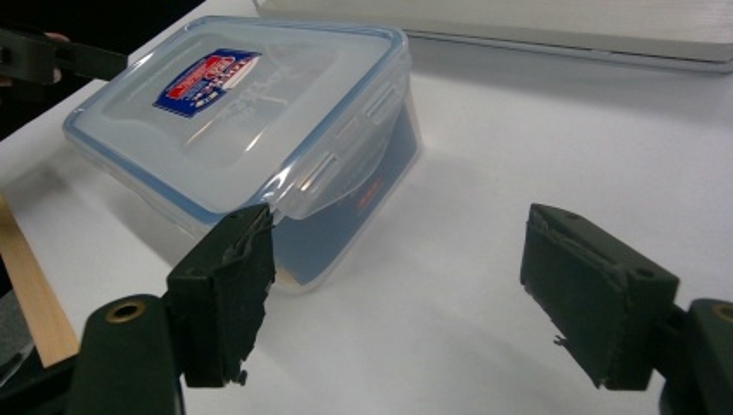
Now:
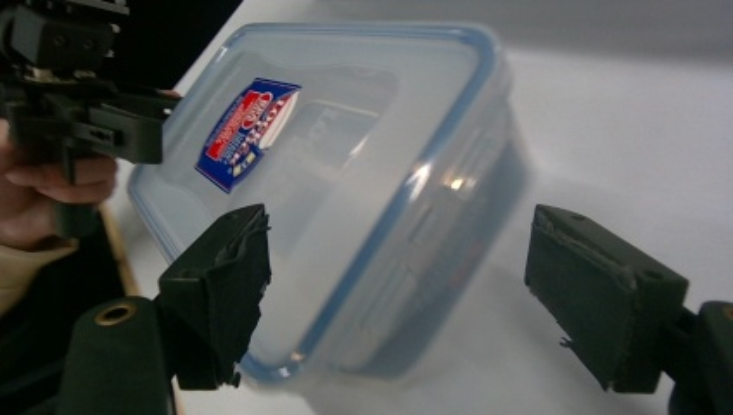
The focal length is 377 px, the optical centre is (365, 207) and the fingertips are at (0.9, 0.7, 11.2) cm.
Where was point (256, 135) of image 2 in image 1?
[219, 82]
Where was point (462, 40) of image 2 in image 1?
[382, 35]
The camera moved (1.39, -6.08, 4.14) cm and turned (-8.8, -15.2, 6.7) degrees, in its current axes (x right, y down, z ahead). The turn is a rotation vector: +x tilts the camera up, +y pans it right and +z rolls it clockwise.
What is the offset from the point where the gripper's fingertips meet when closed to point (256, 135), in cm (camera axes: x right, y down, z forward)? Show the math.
In image 1: (219, 82)
Lens distortion: small
With the camera's turn undone = (219, 82) rotated by (8.8, 15.2, -6.7) degrees = (304, 38)
Shift in y = 38 - 135 = -97 px
Pixels from centre = 38 - 207 = -169 px
Depth = (focal length * move down - pixels from centre * move ahead) / shift = (377 * (-6.08) - (-169) * 4.14) / (-97) = (-2292.16 - (-699.66)) / (-97) = -1592.5 / (-97) = 16.4 cm
Right of the camera = (x - centre x) * depth / focal length = (256 - 365) * 16.4 / 377 = -4.7 cm
Down from the camera = (y - centre y) * depth / focal length = (135 - 207) * 16.4 / 377 = -3.1 cm
Offset = (right, down, depth) - fingertips = (-4.7, -3.1, 16.4) - (0.9, 0.7, 11.2) = (-5.6, -3.8, 5.2) cm
Between the fingers? no
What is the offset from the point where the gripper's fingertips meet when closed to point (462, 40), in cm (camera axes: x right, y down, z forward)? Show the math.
In image 1: (382, 35)
Lens distortion: small
With the camera's turn undone = (382, 35) rotated by (8.8, 15.2, -6.7) degrees = (465, -58)
Shift in y = -58 - 40 = -98 px
Pixels from centre = -58 - 207 = -265 px
Depth = (focal length * move down - pixels from centre * move ahead) / shift = (377 * (-6.08) - (-265) * 4.14) / (-98) = (-2292.16 - (-1097.1)) / (-98) = -1195.06 / (-98) = 12.2 cm
Right of the camera = (x - centre x) * depth / focal length = (462 - 365) * 12.2 / 377 = 3.1 cm
Down from the camera = (y - centre y) * depth / focal length = (40 - 207) * 12.2 / 377 = -5.4 cm
Offset = (right, down, depth) - fingertips = (3.1, -5.4, 12.2) - (0.9, 0.7, 11.2) = (2.2, -6.1, 1.0) cm
Between the fingers? no
